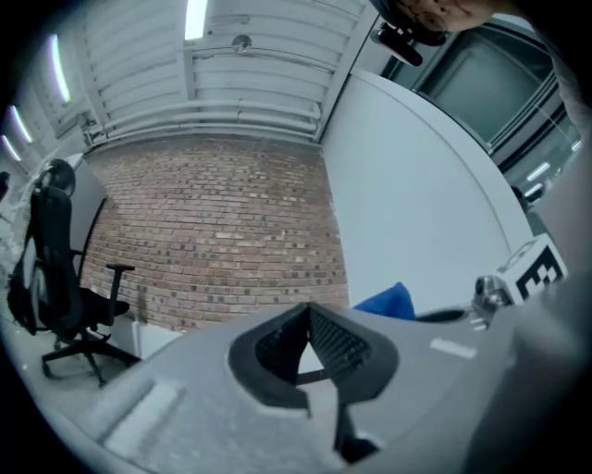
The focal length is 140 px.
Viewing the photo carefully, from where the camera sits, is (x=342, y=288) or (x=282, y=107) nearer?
(x=342, y=288)

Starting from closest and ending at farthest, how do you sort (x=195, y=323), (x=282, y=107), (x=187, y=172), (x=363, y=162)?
1. (x=195, y=323)
2. (x=363, y=162)
3. (x=187, y=172)
4. (x=282, y=107)

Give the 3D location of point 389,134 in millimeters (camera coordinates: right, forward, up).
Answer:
(575, 690, 648)

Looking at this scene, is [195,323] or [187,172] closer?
[195,323]

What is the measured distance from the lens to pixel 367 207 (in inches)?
35.96

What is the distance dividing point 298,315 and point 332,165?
1.594 metres

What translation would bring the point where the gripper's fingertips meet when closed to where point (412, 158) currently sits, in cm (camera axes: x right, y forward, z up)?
(58.6, 45.9, 46.2)

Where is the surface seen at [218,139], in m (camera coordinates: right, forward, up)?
(-0.966, 1.325, 1.142)

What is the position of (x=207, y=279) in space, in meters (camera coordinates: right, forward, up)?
(-0.619, 0.813, -0.292)

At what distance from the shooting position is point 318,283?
1.000 metres

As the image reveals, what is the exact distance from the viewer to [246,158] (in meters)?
1.300

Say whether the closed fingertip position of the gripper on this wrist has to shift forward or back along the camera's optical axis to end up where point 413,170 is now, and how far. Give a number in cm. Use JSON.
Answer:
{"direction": "forward", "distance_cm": 46.5}

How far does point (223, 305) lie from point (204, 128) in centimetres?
197.3

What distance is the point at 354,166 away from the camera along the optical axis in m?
1.054

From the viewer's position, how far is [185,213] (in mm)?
926

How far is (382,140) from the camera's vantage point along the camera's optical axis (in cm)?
75.4

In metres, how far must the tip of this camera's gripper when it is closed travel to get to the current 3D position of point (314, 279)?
0.944

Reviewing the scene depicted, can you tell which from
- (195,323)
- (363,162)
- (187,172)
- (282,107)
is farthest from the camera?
(282,107)

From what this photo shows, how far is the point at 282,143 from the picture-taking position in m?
1.546

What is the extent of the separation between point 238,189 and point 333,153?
42.46 inches

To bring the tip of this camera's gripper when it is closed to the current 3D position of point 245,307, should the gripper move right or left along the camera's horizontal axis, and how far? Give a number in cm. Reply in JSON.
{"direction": "left", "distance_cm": 36.2}

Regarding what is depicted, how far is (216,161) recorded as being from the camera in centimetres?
119.3

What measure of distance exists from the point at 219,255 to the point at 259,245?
29.1 centimetres

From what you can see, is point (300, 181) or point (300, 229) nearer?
point (300, 229)

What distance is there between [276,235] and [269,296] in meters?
0.450

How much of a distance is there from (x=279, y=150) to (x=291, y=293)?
59.79 inches

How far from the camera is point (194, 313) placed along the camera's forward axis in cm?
70.3
